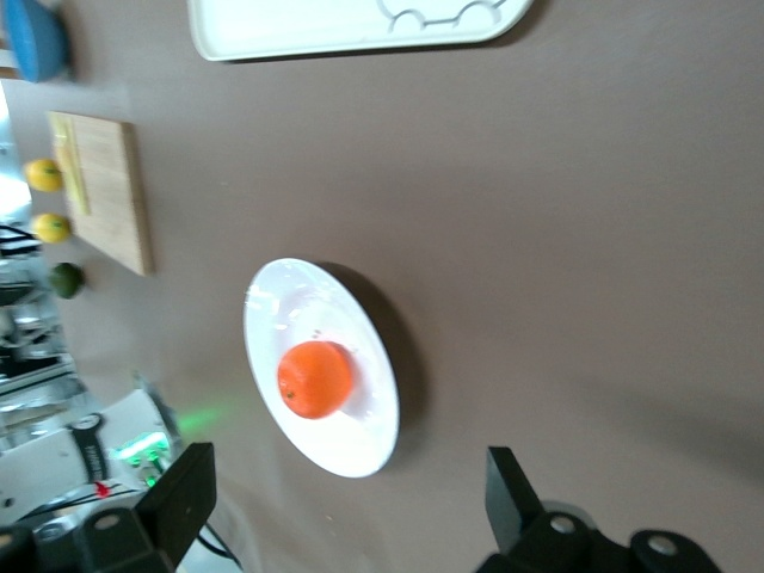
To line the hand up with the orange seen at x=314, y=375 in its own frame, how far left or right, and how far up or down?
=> Left 2.0 inches, down 2.0 inches.
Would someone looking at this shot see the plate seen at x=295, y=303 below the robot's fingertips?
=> No.
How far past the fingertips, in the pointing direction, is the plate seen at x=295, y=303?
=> About 12.6 inches.
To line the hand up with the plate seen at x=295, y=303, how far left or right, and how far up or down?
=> Left 3.1 inches, up 0.3 inches.
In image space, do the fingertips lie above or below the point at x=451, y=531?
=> Above.
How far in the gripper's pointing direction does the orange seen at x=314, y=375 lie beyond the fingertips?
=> About 10.1 inches.
